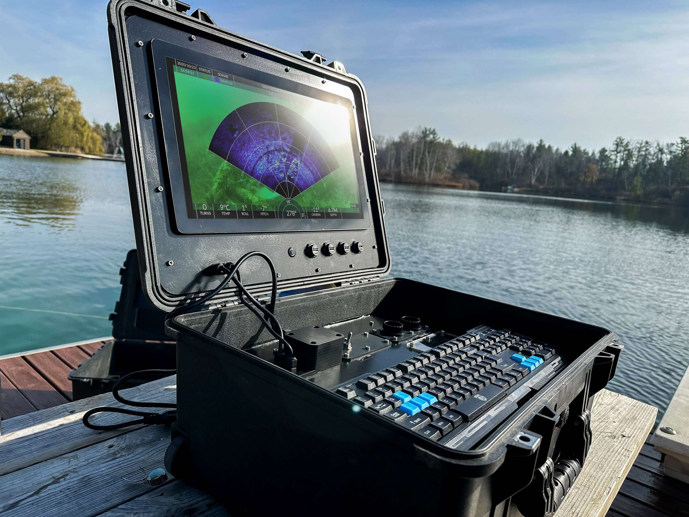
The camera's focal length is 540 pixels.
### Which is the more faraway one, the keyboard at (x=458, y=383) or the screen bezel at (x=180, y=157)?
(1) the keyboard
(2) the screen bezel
(2) the screen bezel

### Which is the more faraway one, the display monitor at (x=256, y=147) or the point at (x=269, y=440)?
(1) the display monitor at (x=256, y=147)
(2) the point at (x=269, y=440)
(1) the display monitor at (x=256, y=147)

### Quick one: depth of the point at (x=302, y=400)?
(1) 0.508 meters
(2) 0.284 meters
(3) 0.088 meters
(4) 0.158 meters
(1) 0.508 meters

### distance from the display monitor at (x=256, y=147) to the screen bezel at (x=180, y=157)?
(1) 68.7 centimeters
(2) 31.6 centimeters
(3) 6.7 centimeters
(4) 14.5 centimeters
(4) 14.5 centimeters

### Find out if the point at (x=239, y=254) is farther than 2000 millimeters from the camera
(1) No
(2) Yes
(1) No

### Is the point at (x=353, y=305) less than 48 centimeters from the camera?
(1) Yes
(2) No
(2) No

